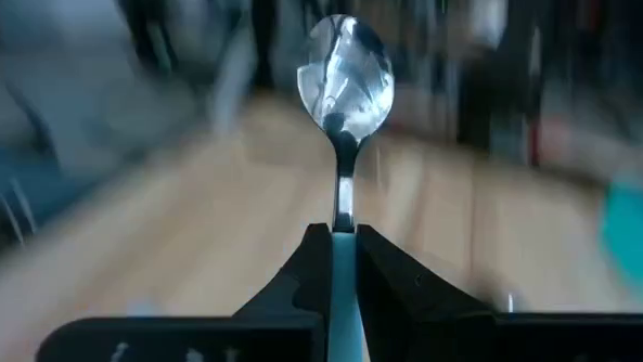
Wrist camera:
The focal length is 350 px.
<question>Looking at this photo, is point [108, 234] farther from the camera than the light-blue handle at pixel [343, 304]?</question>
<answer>yep</answer>
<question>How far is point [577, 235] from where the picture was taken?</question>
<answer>41.9 centimetres</answer>
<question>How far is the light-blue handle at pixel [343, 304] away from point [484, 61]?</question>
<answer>49.4 centimetres</answer>
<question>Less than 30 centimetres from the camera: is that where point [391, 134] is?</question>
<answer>nope</answer>
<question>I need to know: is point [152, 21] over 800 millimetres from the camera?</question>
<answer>nope</answer>
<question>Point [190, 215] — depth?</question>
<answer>35.8 centimetres</answer>
